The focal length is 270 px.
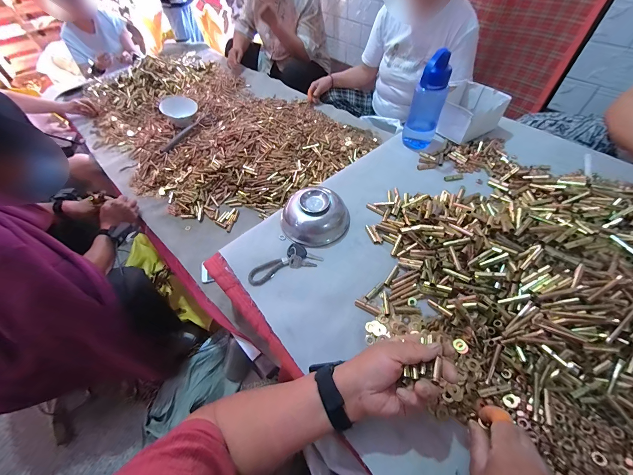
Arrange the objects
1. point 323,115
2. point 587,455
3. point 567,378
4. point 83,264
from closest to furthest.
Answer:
point 587,455, point 567,378, point 83,264, point 323,115

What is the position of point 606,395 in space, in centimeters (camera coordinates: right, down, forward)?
(36.7, 19.9, 34.0)

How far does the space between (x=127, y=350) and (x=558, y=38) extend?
2019 millimetres

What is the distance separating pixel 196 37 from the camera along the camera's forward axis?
2180mm

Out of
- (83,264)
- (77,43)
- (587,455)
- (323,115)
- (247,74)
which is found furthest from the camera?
(77,43)

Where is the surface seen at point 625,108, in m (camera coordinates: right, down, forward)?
(0.738, -0.309, 0.641)

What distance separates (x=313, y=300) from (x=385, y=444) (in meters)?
0.22

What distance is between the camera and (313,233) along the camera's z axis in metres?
0.54

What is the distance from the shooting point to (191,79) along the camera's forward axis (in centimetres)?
140.2

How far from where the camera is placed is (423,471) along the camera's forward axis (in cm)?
33.3

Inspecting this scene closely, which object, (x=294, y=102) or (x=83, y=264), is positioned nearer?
(x=83, y=264)

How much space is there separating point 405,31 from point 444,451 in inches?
51.28

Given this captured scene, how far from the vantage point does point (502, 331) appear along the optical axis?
389 mm

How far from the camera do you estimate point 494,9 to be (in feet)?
3.99

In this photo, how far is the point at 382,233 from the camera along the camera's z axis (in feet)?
1.76

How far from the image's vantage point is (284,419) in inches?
12.42

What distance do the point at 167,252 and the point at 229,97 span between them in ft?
2.83

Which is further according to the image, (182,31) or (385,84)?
(182,31)

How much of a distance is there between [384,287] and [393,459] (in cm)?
23.6

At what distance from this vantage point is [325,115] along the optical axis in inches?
46.11

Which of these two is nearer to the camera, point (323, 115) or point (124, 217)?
point (124, 217)

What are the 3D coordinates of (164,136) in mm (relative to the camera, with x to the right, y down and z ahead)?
(-630, -421, 1116)

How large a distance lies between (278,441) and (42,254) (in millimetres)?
638
